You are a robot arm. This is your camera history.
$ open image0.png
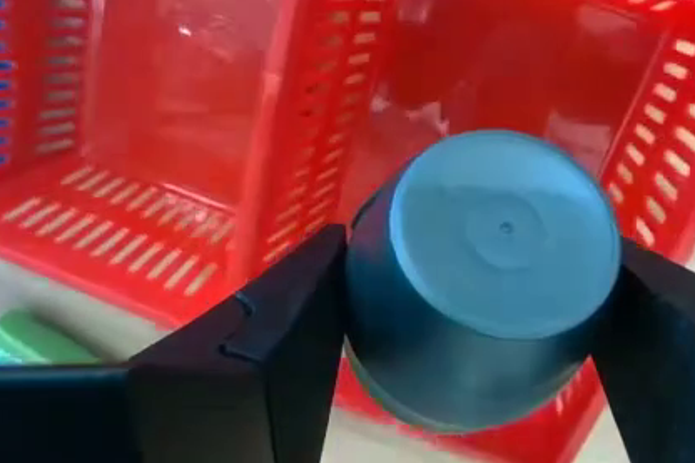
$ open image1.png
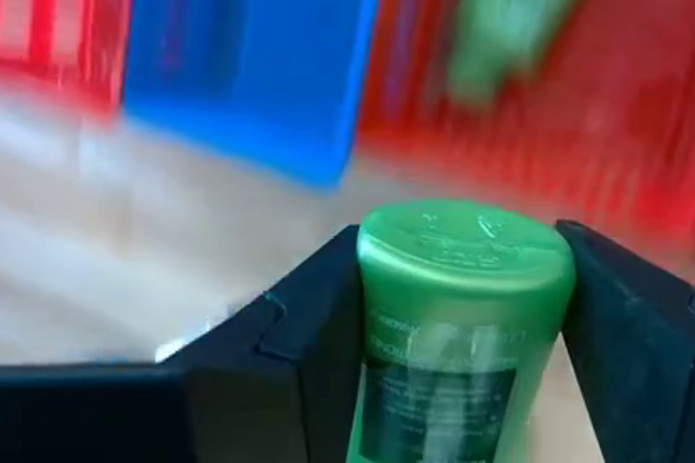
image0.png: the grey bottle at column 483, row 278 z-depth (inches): 2.9
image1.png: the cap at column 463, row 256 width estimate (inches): 1.4
